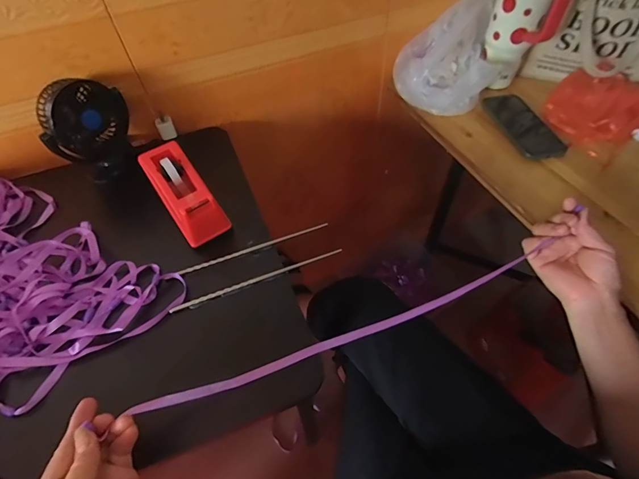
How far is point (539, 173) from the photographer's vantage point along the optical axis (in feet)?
1.888

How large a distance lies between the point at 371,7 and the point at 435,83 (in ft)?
0.595

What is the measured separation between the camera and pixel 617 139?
0.617 m

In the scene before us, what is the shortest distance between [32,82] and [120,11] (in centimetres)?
16.2

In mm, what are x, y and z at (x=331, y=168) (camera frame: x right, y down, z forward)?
(32, -180, 911)

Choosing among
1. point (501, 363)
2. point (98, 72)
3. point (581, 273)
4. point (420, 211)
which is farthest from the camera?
point (420, 211)

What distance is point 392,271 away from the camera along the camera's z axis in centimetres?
126.3

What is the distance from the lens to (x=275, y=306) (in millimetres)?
658

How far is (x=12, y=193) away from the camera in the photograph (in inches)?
21.98

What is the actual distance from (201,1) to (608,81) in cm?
68.8

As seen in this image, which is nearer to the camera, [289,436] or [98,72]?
[98,72]

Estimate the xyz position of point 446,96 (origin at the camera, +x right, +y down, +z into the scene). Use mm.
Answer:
(221, -250, 630)

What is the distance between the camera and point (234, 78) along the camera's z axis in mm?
636

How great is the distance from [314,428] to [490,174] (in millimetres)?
855

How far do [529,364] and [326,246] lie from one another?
64.5 centimetres

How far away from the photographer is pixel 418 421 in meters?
0.501

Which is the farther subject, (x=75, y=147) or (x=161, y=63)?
(x=161, y=63)

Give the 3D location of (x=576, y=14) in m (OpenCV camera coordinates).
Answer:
(0.442, -0.387, 0.619)

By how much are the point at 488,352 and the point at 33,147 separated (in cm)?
115.3

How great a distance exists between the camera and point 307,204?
37.25 inches

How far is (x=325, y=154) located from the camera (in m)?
0.875

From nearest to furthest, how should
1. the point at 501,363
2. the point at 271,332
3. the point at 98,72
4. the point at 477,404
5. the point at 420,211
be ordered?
1. the point at 477,404
2. the point at 98,72
3. the point at 271,332
4. the point at 501,363
5. the point at 420,211

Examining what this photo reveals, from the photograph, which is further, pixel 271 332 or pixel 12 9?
pixel 271 332
